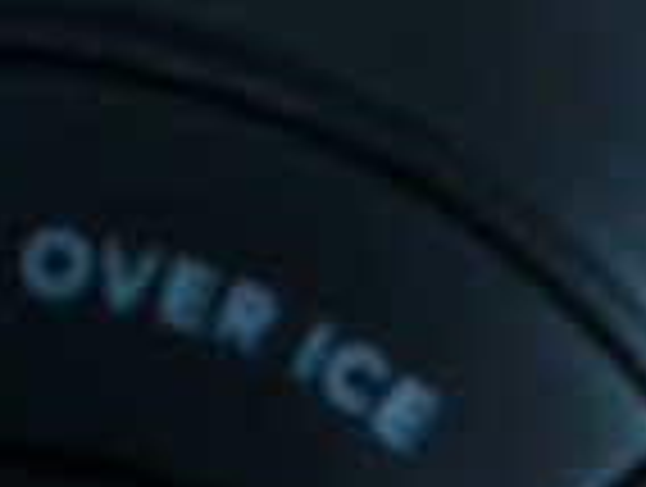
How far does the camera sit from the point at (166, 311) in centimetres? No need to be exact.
5
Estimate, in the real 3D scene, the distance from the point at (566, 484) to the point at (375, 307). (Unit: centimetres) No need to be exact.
1
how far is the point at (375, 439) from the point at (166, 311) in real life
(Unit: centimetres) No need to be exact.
1
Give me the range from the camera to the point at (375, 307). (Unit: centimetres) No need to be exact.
5
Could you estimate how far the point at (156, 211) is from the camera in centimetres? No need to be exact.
5
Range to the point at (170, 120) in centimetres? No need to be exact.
5
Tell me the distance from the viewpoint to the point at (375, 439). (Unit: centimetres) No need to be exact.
5
